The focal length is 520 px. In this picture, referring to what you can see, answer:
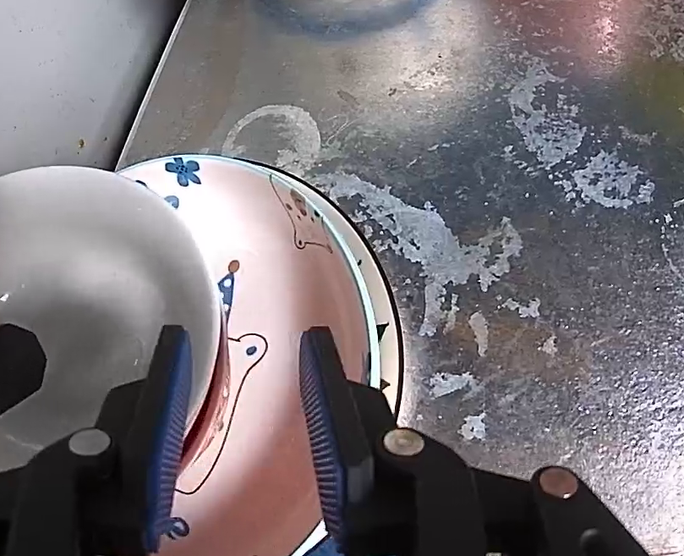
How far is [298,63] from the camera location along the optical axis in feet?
0.95

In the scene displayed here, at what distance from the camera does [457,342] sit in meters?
0.22

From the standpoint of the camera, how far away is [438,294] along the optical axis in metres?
0.23

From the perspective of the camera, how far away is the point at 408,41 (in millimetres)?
278

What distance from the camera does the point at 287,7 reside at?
30.7 cm

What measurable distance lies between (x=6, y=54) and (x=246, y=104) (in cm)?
15.4

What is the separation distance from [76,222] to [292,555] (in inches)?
4.89

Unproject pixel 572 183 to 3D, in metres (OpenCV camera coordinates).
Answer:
(0.114, -0.042, 0.232)

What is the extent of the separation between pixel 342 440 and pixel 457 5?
28.0 cm

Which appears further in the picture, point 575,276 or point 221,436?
point 575,276

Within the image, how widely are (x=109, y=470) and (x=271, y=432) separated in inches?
4.79

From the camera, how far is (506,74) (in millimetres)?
258

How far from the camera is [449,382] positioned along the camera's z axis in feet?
0.71

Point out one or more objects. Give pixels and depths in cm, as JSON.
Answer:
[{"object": "pink bear plate", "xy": [280, 359], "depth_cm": 19.8}, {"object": "scuffed metal table", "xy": [626, 189], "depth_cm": 22.5}]

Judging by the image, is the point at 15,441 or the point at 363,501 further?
the point at 15,441

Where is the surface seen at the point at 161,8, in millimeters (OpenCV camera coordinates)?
(-146, -227, 376)

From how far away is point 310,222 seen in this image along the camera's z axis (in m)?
0.19

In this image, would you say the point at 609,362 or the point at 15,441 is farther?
the point at 609,362
